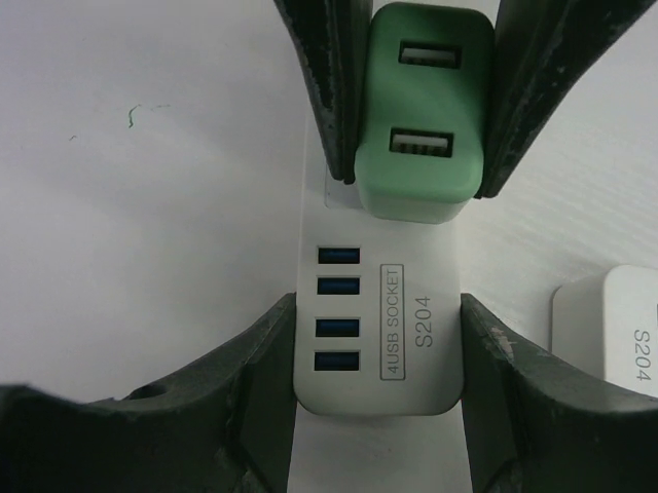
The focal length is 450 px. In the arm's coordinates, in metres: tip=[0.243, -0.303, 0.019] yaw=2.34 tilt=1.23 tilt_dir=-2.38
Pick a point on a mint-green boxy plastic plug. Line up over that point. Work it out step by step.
Mint-green boxy plastic plug: pixel (423, 113)
Where the gripper would land: (381, 303)
Offset right in the picture ≈ 0.007 m
Offset up in the picture ≈ 0.020 m
Picture right, in the arm's axes = (cos(yaw), sin(yaw)) = (cos(2.34), sin(2.34)) = (-0.696, 0.718)
Picture up, in the arm's axes = (-sin(yaw), cos(yaw)) = (-0.718, -0.696)
Move = offset right × picture right + offset up × picture up = 0.007 × (-0.696, 0.718) + 0.020 × (-0.718, -0.696) = (-0.019, -0.009) m
New position = tip + move = (0.243, -0.303) + (-0.019, -0.009) = (0.224, -0.312) m
Length of the move = √((-0.019)² + (-0.009)²) = 0.021 m
Lined up before moving (within 0.02 m)? 0.021 ≥ 0.02, so no
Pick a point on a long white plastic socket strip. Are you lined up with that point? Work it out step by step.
Long white plastic socket strip: pixel (428, 339)
Where the gripper would land: (381, 303)
Offset right in the picture ≈ 0.013 m
Offset up in the picture ≈ -0.015 m
Picture right, in the arm's axes = (cos(yaw), sin(yaw)) = (cos(2.34), sin(2.34)) = (-0.696, 0.718)
Picture up, in the arm's axes = (-sin(yaw), cos(yaw)) = (-0.718, -0.696)
Move = offset right × picture right + offset up × picture up = 0.013 × (-0.696, 0.718) + (-0.015) × (-0.718, -0.696) = (0.002, 0.020) m
New position = tip + move = (0.243, -0.303) + (0.002, 0.020) = (0.245, -0.283) m
Length of the move = √(0.002² + 0.020²) = 0.02010 m
Lined up (within 0.02 m)? 0.02010 ≥ 0.02, so no
